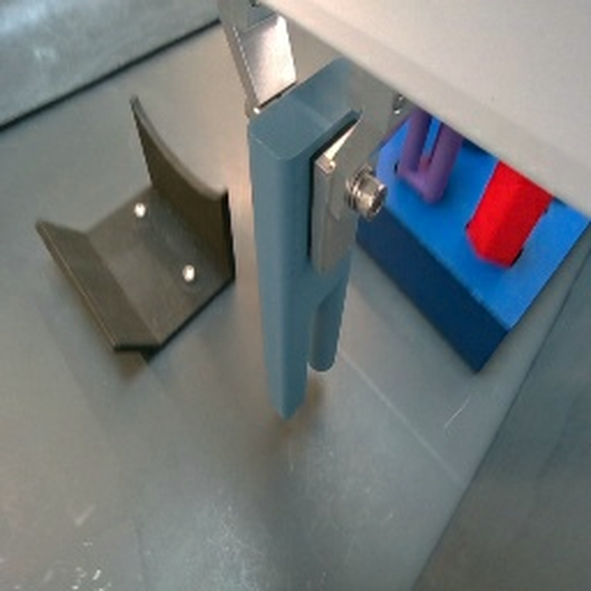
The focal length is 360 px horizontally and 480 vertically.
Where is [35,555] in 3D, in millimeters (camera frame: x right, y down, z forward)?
(-153, 118, 216)

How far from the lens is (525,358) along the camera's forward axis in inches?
11.27

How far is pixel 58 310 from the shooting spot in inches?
11.49

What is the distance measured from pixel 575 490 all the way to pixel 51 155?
0.482 meters

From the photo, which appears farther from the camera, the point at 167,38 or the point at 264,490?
the point at 167,38

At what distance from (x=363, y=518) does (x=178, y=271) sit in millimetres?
201

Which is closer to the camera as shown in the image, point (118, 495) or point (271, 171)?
point (271, 171)

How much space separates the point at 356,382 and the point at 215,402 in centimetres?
10.6

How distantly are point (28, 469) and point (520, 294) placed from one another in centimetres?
34.8

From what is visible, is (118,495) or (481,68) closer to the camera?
(481,68)

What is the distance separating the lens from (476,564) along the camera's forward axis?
0.650 ft

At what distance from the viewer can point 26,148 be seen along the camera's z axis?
0.378 m

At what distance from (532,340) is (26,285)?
424 millimetres

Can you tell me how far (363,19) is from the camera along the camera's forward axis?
0.251 ft

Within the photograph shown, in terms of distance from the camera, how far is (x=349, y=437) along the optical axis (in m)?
0.254

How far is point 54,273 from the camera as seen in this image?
30.8 centimetres

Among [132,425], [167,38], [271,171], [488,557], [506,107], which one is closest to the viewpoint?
[506,107]

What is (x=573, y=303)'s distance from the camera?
0.968ft

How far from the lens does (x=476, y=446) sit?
10.00 inches

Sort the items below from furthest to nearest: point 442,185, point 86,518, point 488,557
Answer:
point 442,185, point 86,518, point 488,557

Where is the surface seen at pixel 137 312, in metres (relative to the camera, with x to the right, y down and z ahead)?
(-0.120, 0.010, 0.284)

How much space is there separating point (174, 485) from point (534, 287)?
270 mm

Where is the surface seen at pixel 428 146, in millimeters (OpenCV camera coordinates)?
(124, -100, 319)
